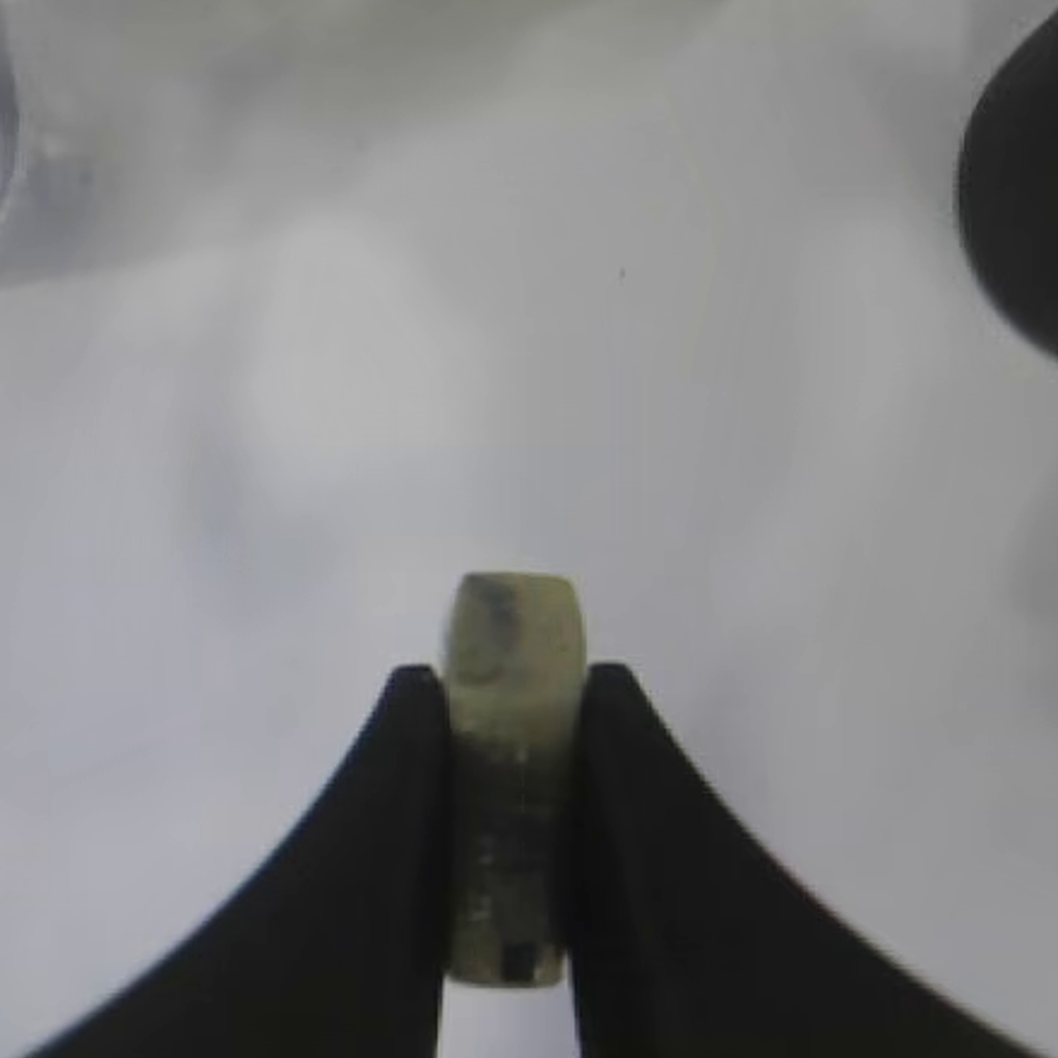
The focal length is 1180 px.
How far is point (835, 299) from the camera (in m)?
0.250
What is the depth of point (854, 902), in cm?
25.2
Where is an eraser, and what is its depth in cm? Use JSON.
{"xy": [510, 741], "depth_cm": 10.2}
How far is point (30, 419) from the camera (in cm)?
26.8
